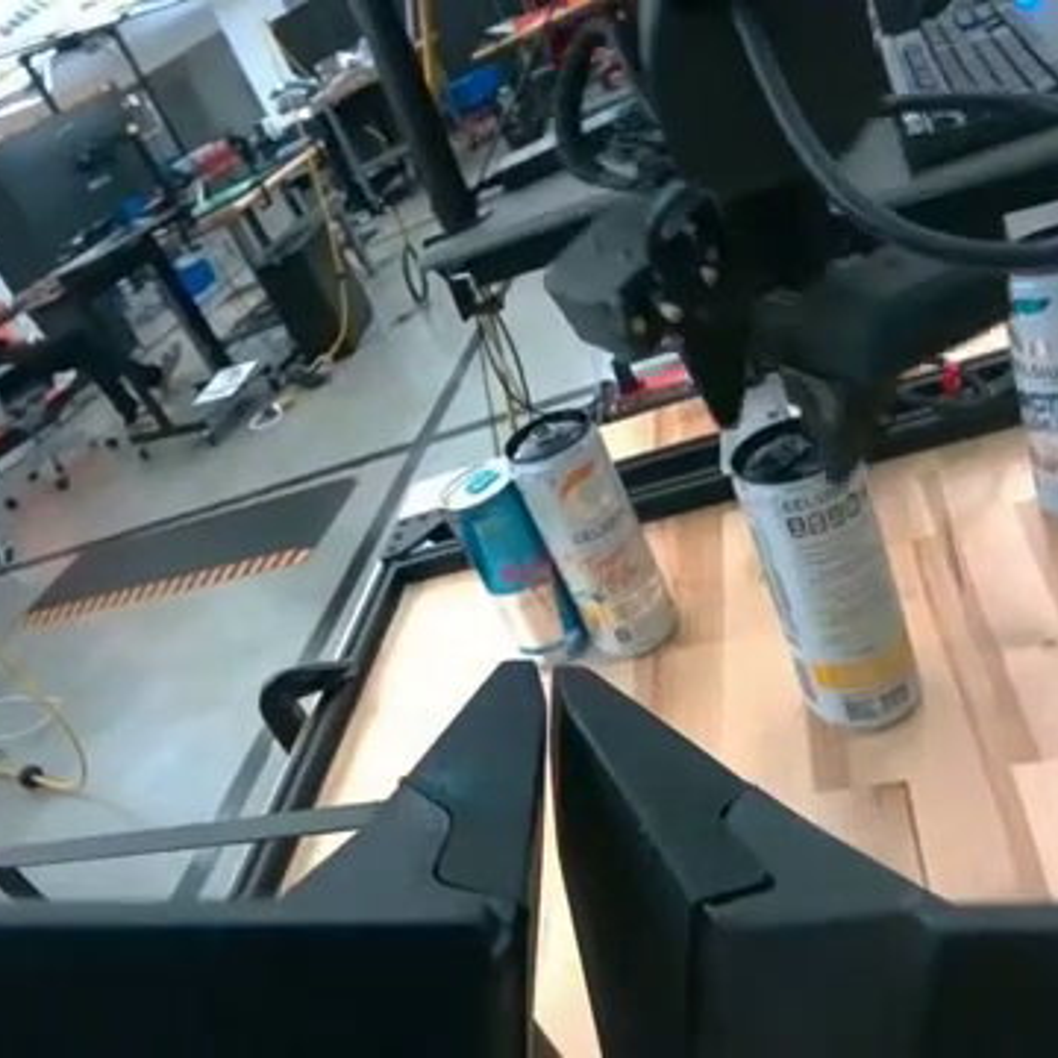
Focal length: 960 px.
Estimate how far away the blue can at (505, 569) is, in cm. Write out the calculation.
Real size: about 4.7 cm
Endpoints: (482, 581), (548, 549)
Apparent size = sqrt((548 - 482)^2 + (581 - 549)^2) = 73 px
Depth = focal length * real size / apparent size = 960 * 4.7 / 73 = 61.8 cm
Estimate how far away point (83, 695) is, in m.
2.831
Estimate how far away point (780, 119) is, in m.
0.262
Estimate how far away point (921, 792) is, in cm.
43.9
